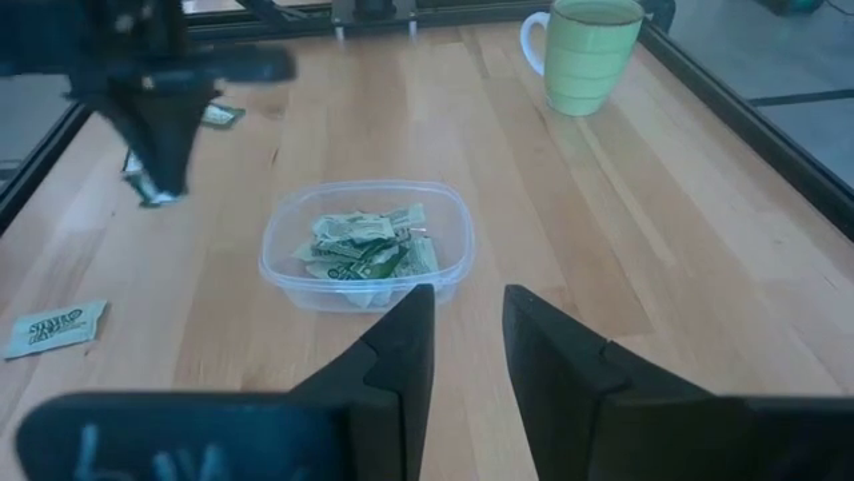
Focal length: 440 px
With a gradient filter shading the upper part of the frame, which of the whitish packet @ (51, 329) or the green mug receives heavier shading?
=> the green mug
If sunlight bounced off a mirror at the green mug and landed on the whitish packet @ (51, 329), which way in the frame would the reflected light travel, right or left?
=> left
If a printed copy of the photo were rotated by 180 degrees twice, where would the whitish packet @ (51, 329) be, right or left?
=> left
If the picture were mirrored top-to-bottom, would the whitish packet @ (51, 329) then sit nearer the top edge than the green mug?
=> yes
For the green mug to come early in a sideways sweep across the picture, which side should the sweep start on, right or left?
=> right
